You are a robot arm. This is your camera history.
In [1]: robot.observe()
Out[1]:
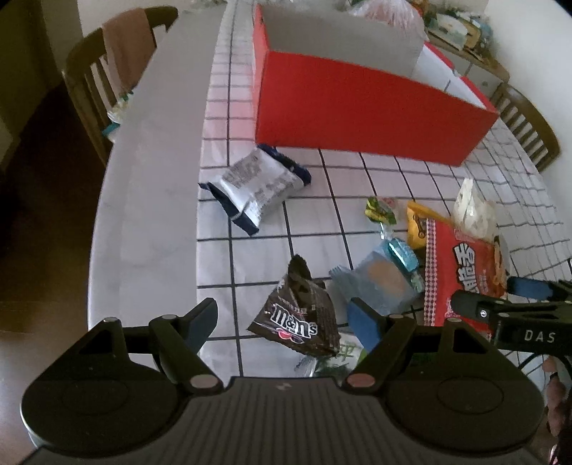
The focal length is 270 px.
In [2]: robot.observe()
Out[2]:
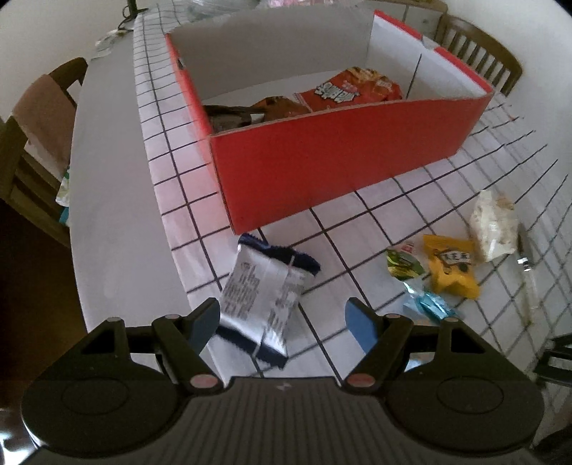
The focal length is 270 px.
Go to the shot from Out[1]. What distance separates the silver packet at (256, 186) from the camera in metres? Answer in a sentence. It's roughly 0.217 m from the lens.
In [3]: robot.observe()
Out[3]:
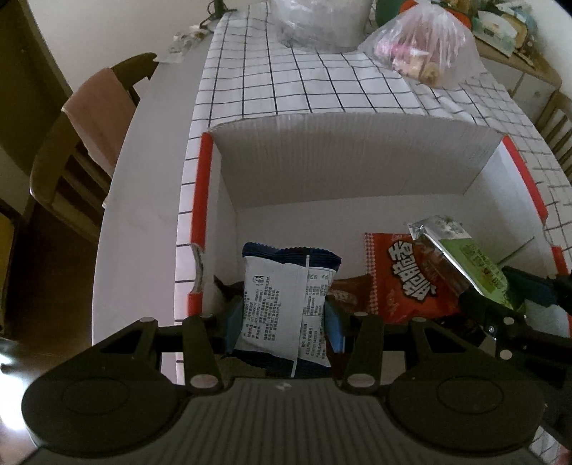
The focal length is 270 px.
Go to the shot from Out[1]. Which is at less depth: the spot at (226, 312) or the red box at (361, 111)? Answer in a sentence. The spot at (226, 312) sits closer.
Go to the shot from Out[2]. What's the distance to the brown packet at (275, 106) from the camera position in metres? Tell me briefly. 0.221 m, roughly.
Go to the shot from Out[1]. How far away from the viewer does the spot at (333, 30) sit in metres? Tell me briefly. 0.312 m or so.
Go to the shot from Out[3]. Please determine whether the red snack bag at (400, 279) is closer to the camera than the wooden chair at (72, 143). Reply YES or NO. YES.
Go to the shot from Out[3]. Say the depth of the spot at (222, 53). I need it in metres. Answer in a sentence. That's 0.432 m.
